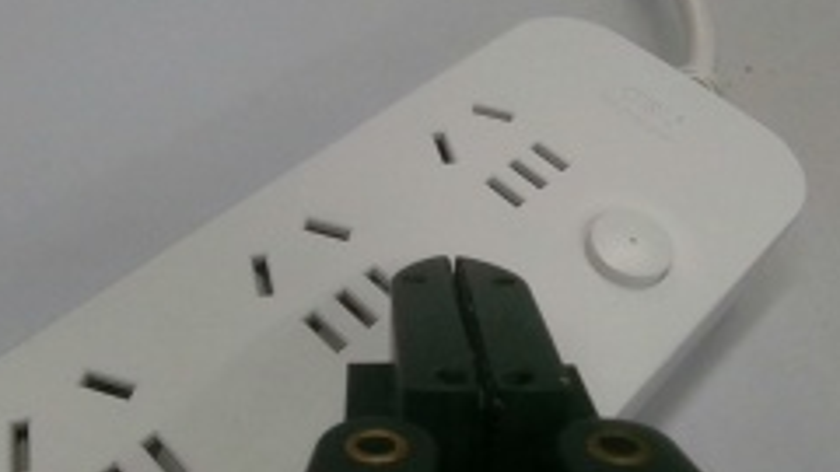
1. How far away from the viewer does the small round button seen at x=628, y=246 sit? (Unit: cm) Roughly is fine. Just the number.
13
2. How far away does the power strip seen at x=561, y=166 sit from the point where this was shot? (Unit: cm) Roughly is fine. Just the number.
14
